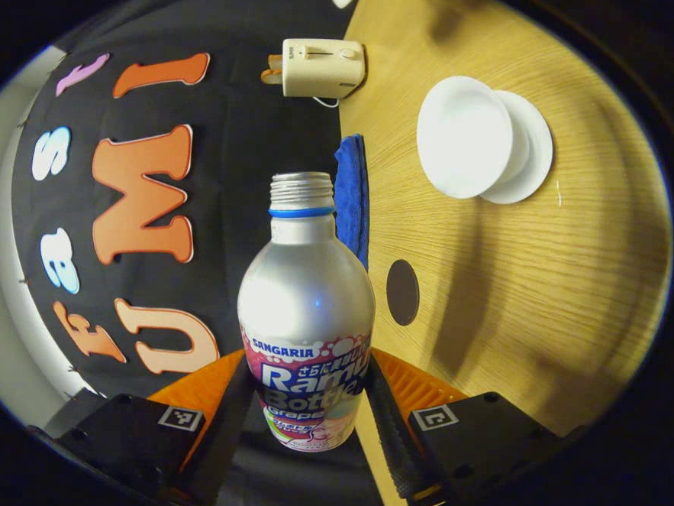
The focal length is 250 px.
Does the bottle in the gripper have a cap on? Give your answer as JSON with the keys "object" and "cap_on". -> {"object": "bottle", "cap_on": false}
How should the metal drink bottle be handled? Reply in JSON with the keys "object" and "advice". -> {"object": "metal drink bottle", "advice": "Grip it gently around the body so it doesn't dent, and keep it upright in case there is liquid inside."}
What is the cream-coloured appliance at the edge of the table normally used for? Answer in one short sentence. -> It is normally used for toasting slices of bread.
Say the depth of point (199, 349). [centimetres] Leave out the unit. -> 49.7
Report the point-to-point distance between point (220, 168) and point (175, 180). [centimetres] Leave out the unit. -> 11.3
How far into the scene is point (422, 400), counting from the camera? [centimetres] Leave out the unit. -> 8.4
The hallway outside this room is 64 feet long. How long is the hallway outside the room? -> 64 feet
Depth of the Ramune bottle at (306, 316) from the viewer? [centimetres] Leave out the unit. -> 8.7
